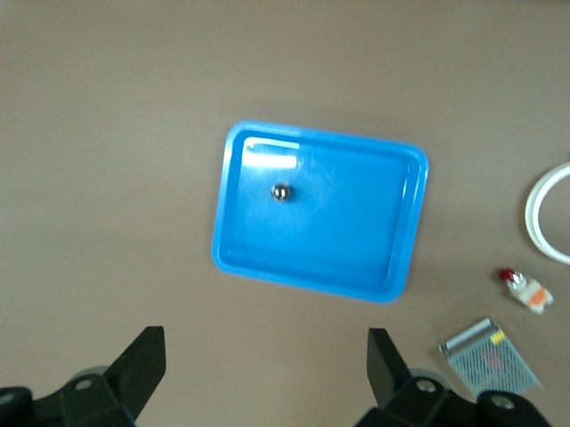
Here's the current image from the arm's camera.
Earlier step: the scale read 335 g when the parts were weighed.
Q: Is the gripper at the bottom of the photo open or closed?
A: The gripper is open, with a wide gap between its two fingers.
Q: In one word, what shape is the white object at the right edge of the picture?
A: Ring
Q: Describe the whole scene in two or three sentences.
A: A shallow blue tray with a small shiny metal ball in it sits on a plain beige surface. To the right are part of a white ring, a small white and orange item with a red end, and a metal box with a perforated cover. Two black gripper fingers reach in from the bottom edge.
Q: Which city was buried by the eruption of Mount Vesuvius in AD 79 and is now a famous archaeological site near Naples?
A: The city was Pompeii.
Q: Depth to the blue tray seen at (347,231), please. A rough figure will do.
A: About 0.60 m.
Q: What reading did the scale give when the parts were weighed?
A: 335 g
